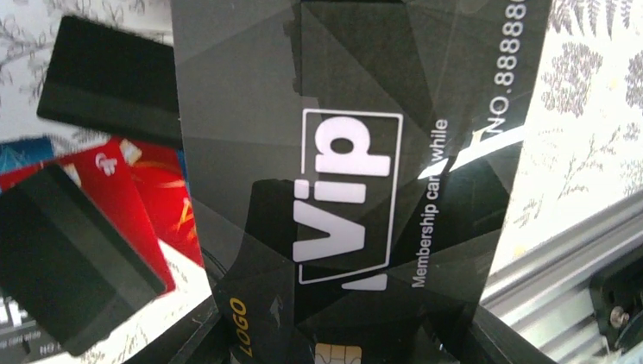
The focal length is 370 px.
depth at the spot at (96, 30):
19 centimetres
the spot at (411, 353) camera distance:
7 centimetres
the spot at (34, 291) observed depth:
19 centimetres
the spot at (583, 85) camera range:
29 centimetres
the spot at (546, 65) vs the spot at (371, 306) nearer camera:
the spot at (371, 306)
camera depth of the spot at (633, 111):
31 centimetres
